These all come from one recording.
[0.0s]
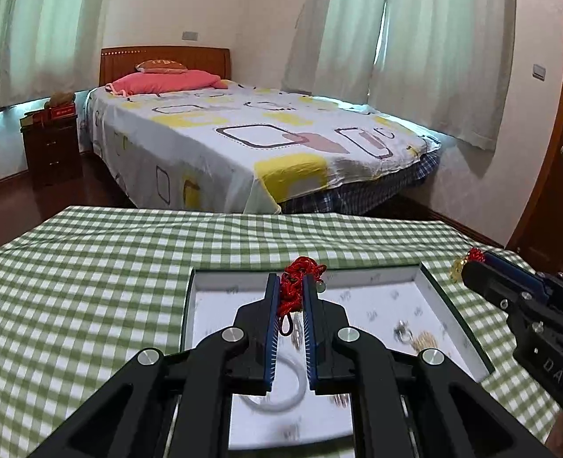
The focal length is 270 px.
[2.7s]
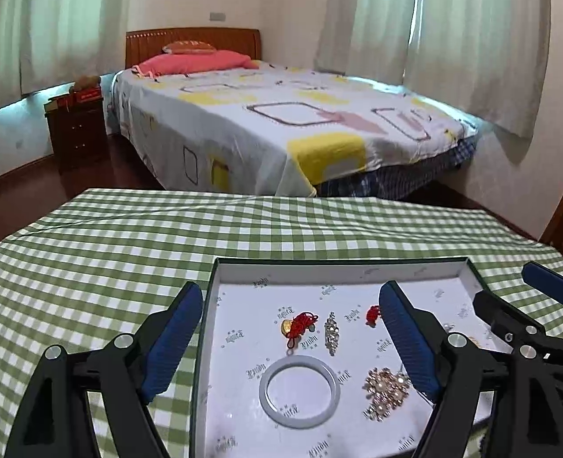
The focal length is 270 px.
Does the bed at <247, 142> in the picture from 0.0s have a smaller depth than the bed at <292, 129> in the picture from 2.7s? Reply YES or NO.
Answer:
NO
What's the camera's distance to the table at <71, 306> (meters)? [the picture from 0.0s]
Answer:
0.259
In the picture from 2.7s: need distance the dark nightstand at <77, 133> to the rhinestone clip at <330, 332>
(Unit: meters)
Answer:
2.027
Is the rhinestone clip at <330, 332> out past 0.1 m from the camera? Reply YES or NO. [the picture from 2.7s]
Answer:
YES
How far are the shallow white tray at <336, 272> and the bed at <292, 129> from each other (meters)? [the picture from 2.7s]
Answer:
0.367
